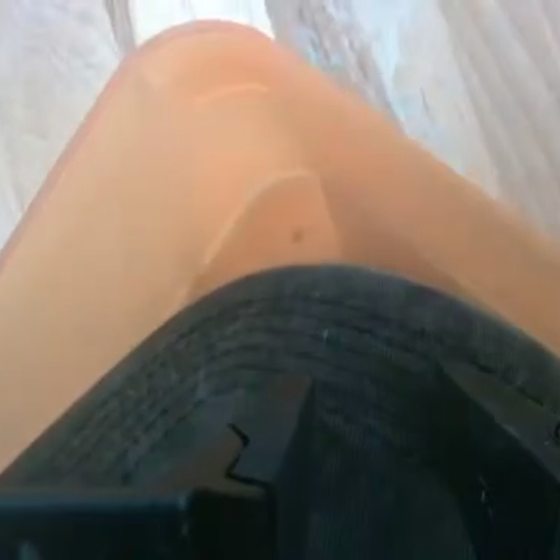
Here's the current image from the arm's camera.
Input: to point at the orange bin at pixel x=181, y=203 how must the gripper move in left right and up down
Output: 5 cm to the left; 3 cm up
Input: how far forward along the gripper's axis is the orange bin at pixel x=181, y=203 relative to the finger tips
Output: around 5 cm
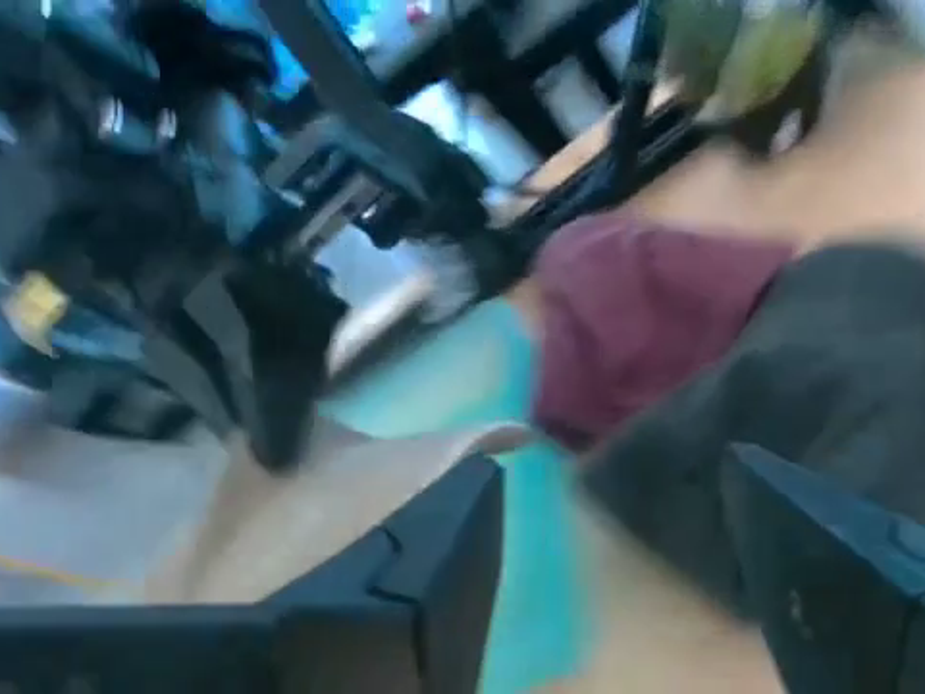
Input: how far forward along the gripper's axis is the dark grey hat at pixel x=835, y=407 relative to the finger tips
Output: around 14 cm
